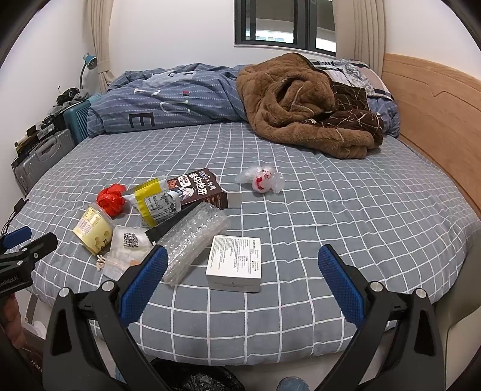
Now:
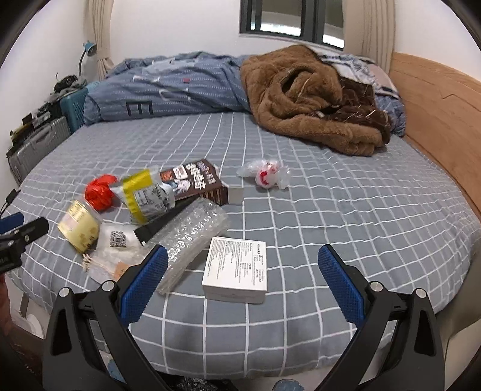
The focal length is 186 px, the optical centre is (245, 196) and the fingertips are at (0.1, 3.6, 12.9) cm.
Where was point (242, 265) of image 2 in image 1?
[240, 257]
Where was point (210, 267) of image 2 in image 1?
[213, 260]
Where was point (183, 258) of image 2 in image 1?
[189, 254]
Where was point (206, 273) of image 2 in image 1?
[209, 265]
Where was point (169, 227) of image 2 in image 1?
[176, 227]
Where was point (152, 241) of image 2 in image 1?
[162, 240]
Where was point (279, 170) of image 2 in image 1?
[273, 176]
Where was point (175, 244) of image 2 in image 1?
[182, 241]
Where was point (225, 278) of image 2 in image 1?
[225, 269]
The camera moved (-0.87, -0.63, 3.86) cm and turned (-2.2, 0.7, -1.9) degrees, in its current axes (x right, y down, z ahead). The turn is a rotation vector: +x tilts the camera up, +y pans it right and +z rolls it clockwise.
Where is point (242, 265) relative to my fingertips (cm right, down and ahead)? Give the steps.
Same point in image 1: (240, 257)
Lens distortion: small
With the camera's turn undone = (240, 257) rotated by (2.2, -0.7, 1.9) degrees = (236, 249)
Shift in y = 249 − 265 = -16 px
Pixels from centre = 249 − 196 = 53 px
Depth = (focal length × move down − pixels from centre × move ahead) / shift = (186 × (-0.63) − 53 × 3.86) / (-16) = (-117.18 − 204.58) / (-16) = -321.76 / (-16) = 20.1 cm
Right of the camera ≈ -0.3 cm
Down from the camera ≈ 7.8 cm
Offset = (right, down, depth) − fingertips = (-0.3, 7.8, 20.1) − (0.1, 3.6, 12.9) = (-0.4, 4.2, 7.2) cm
Between the fingers? no
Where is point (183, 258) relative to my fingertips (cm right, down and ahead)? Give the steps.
Same point in image 1: (189, 254)
Lens distortion: too large to triangulate
Depth by eye ≈ 20.8 cm
Right of the camera ≈ -7.5 cm
Down from the camera ≈ 7.6 cm
Offset = (right, down, depth) − fingertips = (-7.5, 7.6, 20.8) − (0.1, 3.6, 12.9) = (-7.6, 4.0, 7.9) cm
Between the fingers? no
